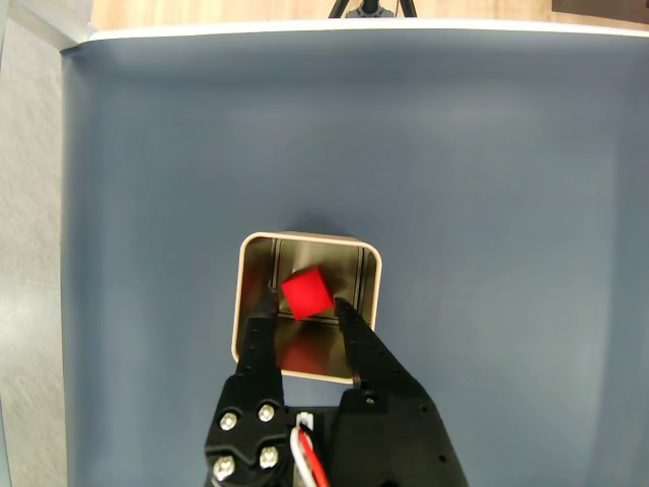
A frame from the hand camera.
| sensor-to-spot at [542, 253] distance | 18.1 cm. |
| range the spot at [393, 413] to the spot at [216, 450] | 5.3 cm. |
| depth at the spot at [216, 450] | 6.9 cm. |
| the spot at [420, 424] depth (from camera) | 7.6 cm. |
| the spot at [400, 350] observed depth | 19.3 cm. |
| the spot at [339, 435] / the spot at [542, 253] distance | 19.7 cm. |
